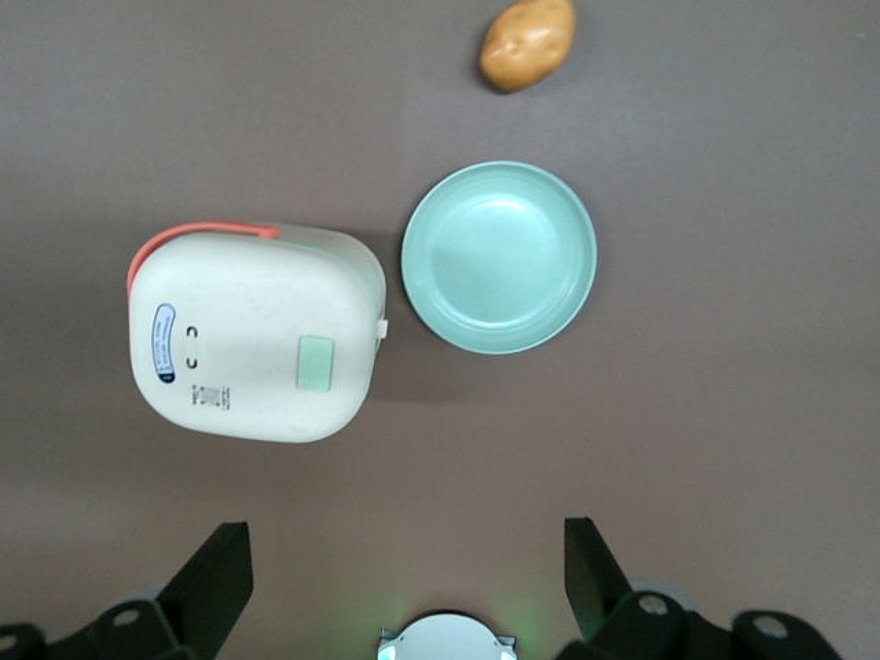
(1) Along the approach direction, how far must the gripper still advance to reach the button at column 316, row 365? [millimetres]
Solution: 253 mm.
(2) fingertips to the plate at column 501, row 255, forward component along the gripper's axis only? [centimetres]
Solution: 42.4 cm.
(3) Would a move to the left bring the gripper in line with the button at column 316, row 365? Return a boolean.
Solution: True
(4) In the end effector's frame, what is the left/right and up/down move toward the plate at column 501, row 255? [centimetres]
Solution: Right by 6.6 cm; up by 8.1 cm.
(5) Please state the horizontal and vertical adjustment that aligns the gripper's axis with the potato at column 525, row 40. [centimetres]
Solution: Right by 7.7 cm; up by 26.5 cm.
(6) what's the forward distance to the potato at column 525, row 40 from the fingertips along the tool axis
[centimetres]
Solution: 34.0 cm.
